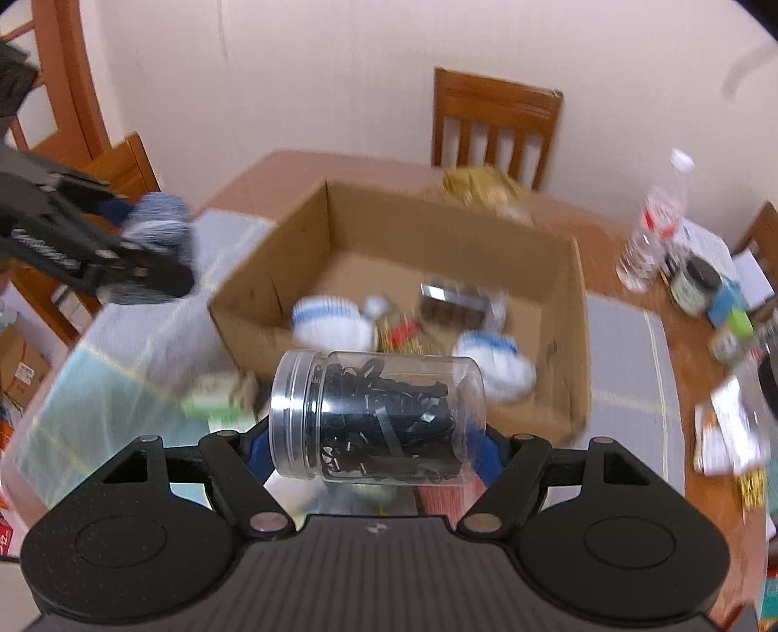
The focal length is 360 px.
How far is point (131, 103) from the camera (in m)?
1.276
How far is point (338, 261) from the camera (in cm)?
43.4
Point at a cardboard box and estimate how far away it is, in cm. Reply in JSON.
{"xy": [355, 242], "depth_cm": 44.2}
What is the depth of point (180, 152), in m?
1.459
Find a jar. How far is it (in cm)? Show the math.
Pixel: (349, 415)
Edges: (270, 413), (485, 423)
Size in pixels = √((485 − 270)² + (423 − 413)²) = 215 px
True size ≈ 6.9 cm
Depth = focal length × true size / size in pixels = 360 × 6.9 / 215 = 11.6 cm
